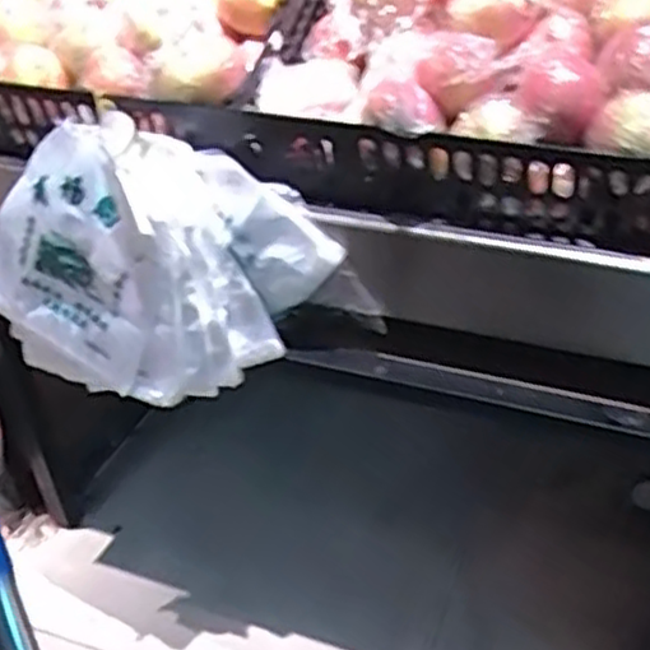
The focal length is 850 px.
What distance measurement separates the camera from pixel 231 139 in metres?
0.998

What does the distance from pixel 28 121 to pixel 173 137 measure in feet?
0.773

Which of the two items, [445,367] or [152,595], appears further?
[152,595]

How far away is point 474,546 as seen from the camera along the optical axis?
1.578 metres

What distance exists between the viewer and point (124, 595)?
1.571 m

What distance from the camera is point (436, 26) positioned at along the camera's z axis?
3.224 ft

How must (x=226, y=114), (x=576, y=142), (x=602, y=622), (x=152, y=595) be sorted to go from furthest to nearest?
(x=152, y=595), (x=602, y=622), (x=226, y=114), (x=576, y=142)

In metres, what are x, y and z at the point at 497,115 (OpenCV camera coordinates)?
(0.172, -0.208, 0.851)

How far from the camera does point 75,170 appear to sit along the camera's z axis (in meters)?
1.068

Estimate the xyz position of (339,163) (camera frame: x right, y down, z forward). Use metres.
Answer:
(0.017, -0.182, 0.968)

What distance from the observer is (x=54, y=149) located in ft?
3.593

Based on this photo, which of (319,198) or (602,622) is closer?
(319,198)

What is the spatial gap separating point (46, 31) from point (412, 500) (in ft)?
3.515

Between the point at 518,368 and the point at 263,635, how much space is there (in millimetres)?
783

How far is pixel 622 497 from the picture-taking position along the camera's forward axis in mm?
1689

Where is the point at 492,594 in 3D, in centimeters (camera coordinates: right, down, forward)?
(30.7, 49.3, 152.1)

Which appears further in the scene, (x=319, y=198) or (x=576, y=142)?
(x=319, y=198)

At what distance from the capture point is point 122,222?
103.4 centimetres

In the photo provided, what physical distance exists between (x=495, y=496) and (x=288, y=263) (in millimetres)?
807

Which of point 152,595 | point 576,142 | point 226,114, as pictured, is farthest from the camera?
point 152,595

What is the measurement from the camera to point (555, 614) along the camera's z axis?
4.763 feet

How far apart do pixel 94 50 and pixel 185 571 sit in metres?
1.009

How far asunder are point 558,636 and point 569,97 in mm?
959
